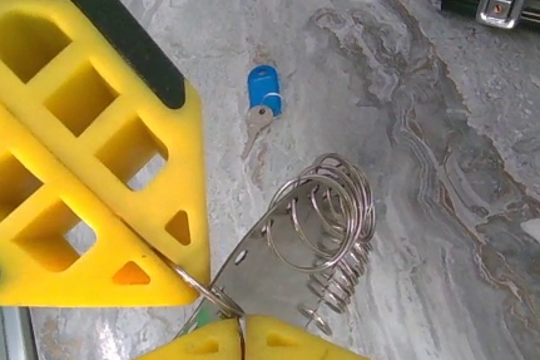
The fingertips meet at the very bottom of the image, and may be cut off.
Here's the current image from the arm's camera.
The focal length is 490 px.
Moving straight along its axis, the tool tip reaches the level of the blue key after 27.8 cm.
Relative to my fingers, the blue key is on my right.
